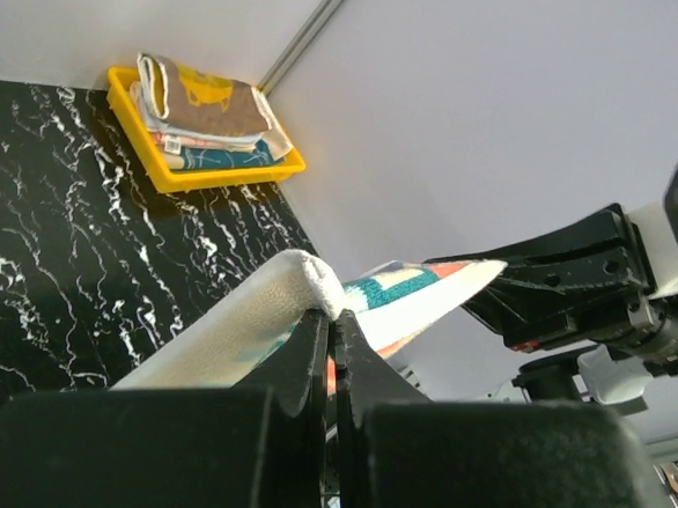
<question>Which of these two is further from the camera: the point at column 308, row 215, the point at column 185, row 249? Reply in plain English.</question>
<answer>Of the point at column 308, row 215 and the point at column 185, row 249, the more distant from the viewpoint is the point at column 308, row 215.</answer>
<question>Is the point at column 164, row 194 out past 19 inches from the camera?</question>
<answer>yes</answer>
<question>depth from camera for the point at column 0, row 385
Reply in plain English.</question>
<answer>Measured from the camera, the point at column 0, row 385 is 19.9 inches away.</answer>
